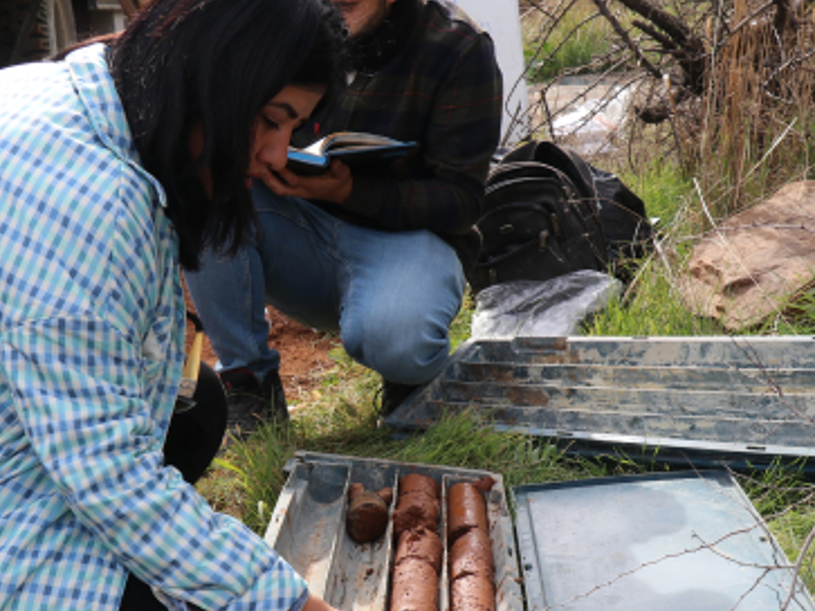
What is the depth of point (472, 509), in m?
2.65
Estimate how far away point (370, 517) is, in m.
2.69
